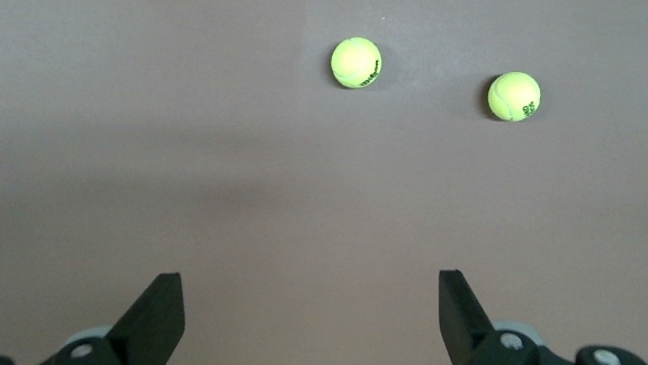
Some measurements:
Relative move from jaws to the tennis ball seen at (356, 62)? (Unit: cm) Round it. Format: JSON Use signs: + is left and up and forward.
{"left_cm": -4, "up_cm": 9, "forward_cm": 42}
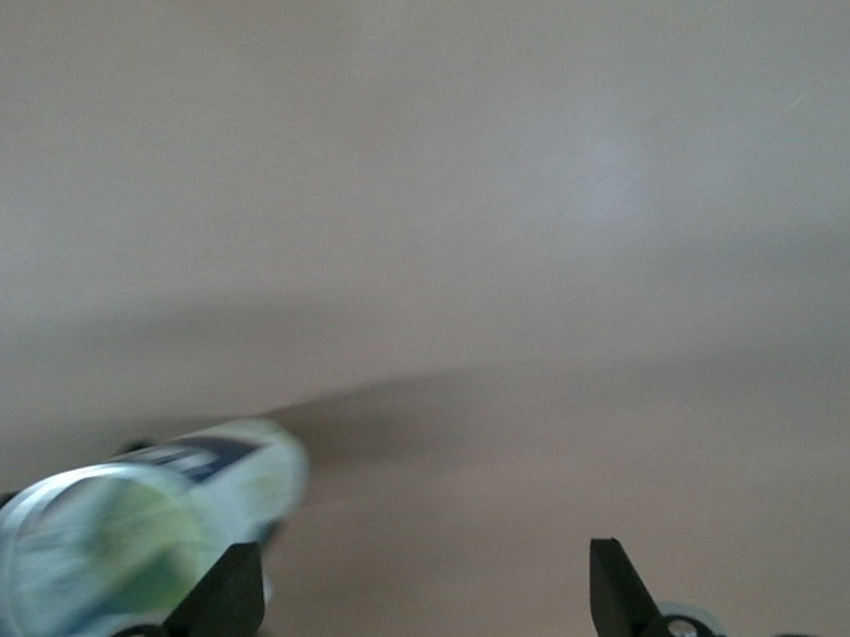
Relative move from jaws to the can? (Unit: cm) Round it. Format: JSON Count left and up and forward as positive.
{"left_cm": 14, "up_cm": -4, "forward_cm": 5}
